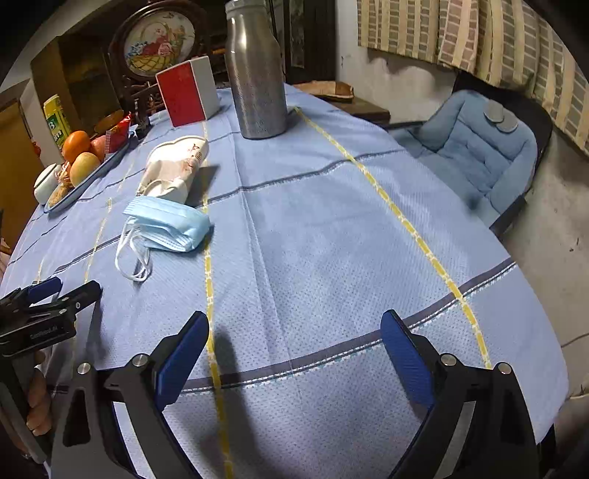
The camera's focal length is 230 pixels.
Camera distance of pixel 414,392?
6.7 centimetres

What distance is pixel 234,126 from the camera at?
33.3 centimetres

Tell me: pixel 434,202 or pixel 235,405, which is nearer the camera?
Pixel 235,405

